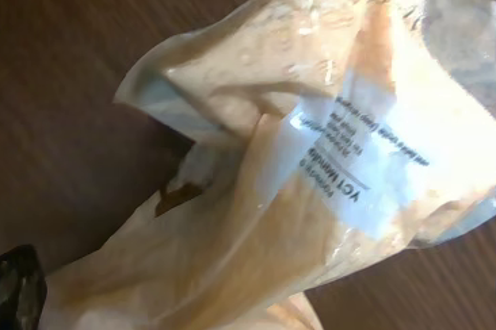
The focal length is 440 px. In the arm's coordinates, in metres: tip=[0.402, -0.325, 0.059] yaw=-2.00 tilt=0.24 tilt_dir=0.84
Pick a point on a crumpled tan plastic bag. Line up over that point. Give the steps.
Crumpled tan plastic bag: at (359, 148)
Going straight down, the gripper lands at: (294, 208)
Error right in the picture ≈ 0.016 m
Error up in the picture ≈ 0.018 m
Picture right, in the arm's axes = (cos(yaw), sin(yaw)) = (cos(-2.00), sin(-2.00)) = (-0.416, -0.909)
Picture up, in the arm's axes = (-sin(yaw), cos(yaw)) = (0.909, -0.416)
Move = error right * picture right + error up * picture up = 0.016 * (-0.416, -0.909) + 0.018 * (0.909, -0.416) = (0.010, -0.022) m
New position = tip + move = (0.402, -0.325) + (0.010, -0.022) = (0.412, -0.347) m
Length of the move = sqrt(0.010^2 + (-0.022)^2) = 0.024 m
Already lined up (within 0.02 m)? 0.024 >= 0.02, so no
